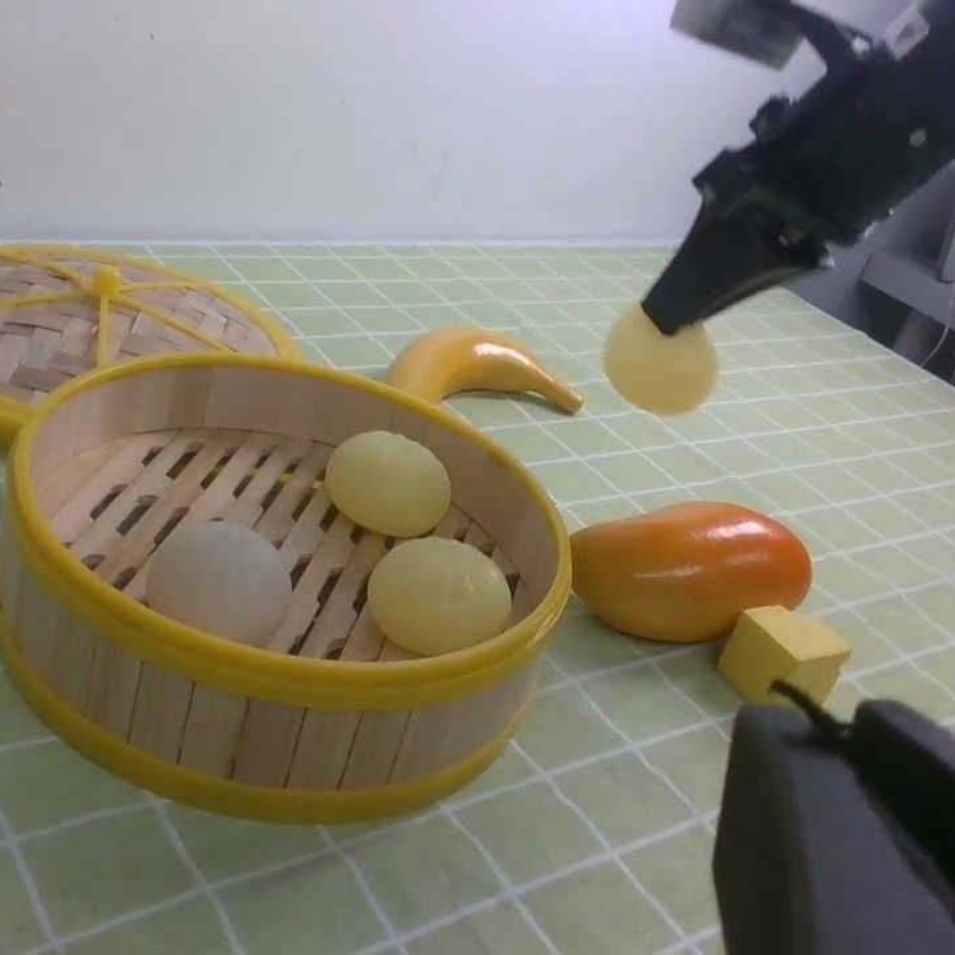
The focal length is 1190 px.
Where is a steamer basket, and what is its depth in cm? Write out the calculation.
Location: (322, 727)
Edges: (1, 544), (549, 636)
Apparent span = √((549 - 1)² + (636 - 544)²) = 556 px
Physical span ≈ 19.5 cm
Depth = focal length × physical span / apparent span = 1190 × 19.5 / 556 = 41.7 cm
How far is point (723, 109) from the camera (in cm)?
107.4
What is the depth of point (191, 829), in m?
0.39
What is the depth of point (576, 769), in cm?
45.6
